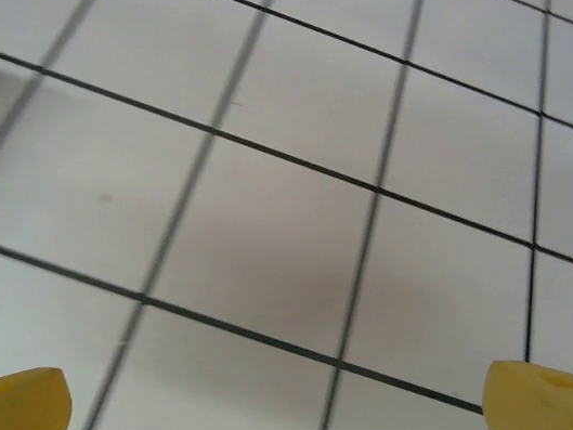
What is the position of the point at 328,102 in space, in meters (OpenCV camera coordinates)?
(0.026, -0.069, 0.266)

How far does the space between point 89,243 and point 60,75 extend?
101mm

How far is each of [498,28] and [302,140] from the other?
18.8 centimetres

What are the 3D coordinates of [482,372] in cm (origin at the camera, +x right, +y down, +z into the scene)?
(10.2, 8.2, 22.3)

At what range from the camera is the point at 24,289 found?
18.8 cm

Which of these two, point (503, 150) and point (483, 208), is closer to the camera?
point (483, 208)

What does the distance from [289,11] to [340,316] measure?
200 millimetres

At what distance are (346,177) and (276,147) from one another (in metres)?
0.043

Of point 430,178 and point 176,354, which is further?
point 430,178

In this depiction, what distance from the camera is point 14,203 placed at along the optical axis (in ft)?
0.661

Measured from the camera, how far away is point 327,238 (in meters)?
0.231

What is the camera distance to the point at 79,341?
0.607ft

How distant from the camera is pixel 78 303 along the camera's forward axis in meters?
0.191

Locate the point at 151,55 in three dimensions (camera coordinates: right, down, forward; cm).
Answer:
(-8.0, -9.4, 25.0)

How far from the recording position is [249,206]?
0.228 meters

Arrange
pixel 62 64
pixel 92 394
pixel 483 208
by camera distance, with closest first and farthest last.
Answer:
pixel 92 394, pixel 62 64, pixel 483 208

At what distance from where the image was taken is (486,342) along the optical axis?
22.9 cm

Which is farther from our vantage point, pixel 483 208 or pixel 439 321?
pixel 483 208

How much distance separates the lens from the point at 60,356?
0.594 feet

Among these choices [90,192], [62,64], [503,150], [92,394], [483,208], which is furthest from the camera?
[503,150]

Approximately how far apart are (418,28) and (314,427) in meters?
0.266

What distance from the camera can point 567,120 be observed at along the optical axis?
0.305m

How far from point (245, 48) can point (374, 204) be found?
125 mm
